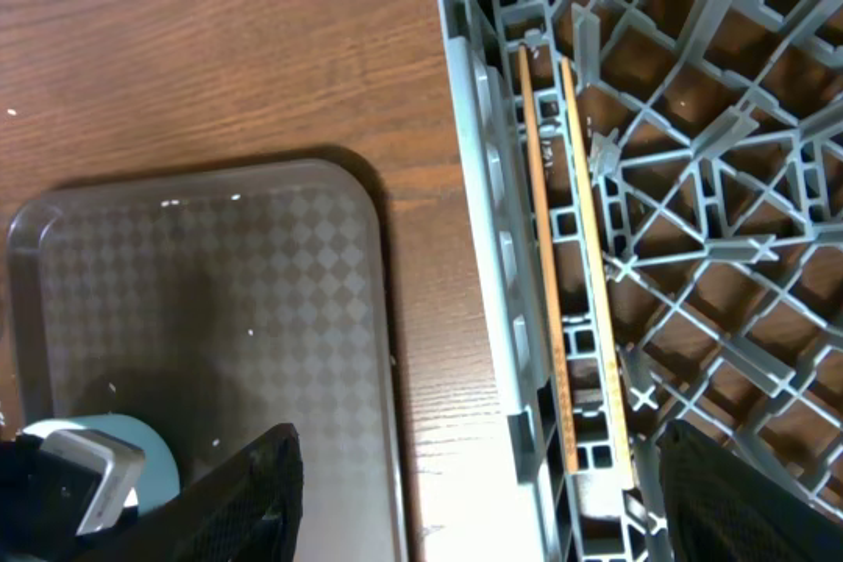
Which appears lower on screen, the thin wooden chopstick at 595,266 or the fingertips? the fingertips
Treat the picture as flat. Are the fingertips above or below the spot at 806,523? above
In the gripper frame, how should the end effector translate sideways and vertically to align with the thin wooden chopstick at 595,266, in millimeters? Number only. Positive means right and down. [59, 37]
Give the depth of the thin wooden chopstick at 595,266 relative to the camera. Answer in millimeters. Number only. 276
